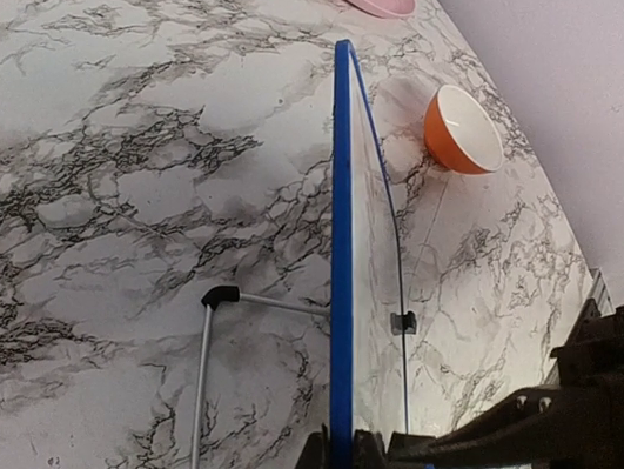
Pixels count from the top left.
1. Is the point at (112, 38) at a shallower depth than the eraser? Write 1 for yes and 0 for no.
Can't see any eraser.
2. In three-dimensional space, how far apart are the point at (481, 109) and the orange bowl located at (463, 129)? (in centimeters) No need to be exact.
4
